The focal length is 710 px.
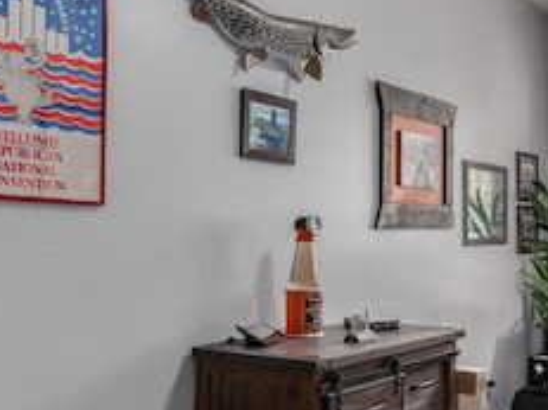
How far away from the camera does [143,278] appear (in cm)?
233

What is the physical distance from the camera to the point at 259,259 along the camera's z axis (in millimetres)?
2774

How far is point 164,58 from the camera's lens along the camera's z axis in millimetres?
2435

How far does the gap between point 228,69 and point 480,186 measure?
7.45 ft

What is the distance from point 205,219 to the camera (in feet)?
8.37

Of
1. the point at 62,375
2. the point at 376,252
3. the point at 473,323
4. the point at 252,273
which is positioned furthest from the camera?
the point at 473,323

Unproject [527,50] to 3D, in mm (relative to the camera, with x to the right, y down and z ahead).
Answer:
(1877, -1132, 5101)

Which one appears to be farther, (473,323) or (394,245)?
(473,323)

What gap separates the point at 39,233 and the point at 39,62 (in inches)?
19.0

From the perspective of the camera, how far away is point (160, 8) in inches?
95.6

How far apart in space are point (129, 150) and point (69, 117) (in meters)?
0.24

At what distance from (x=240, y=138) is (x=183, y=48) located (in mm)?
394

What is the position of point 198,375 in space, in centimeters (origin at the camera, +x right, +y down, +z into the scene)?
(-26, 60, 249)

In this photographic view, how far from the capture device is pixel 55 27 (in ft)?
6.90

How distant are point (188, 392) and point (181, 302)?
32 centimetres

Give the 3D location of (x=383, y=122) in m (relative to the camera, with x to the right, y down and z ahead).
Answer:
(0.55, -0.41, 3.47)

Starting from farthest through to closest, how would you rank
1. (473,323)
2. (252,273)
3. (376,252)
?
(473,323)
(376,252)
(252,273)

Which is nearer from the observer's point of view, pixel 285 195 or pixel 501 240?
pixel 285 195

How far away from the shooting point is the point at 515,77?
4.90 m

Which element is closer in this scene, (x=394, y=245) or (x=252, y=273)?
(x=252, y=273)

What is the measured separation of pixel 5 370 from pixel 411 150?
2.37 meters

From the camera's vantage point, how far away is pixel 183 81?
2494 millimetres

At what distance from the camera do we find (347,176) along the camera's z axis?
10.7ft
